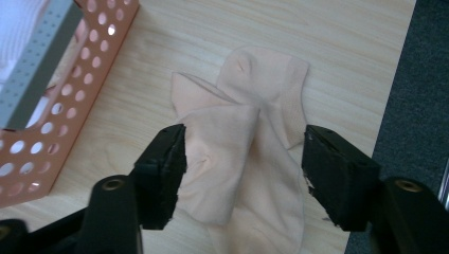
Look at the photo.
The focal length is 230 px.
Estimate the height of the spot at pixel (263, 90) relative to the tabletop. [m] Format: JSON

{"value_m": 0.000}

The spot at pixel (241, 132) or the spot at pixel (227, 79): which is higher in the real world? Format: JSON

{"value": "spot at pixel (241, 132)"}

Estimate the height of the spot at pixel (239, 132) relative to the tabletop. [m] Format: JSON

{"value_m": 0.025}

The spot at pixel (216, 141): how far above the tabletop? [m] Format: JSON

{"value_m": 0.022}

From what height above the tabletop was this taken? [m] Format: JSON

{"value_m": 0.196}

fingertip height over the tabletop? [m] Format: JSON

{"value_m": 0.084}

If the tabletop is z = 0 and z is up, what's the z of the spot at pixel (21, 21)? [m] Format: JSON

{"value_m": 0.023}

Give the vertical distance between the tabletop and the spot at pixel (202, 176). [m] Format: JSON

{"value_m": 0.021}

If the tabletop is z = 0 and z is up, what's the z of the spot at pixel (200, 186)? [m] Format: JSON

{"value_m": 0.021}

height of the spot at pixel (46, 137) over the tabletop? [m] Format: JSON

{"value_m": 0.036}

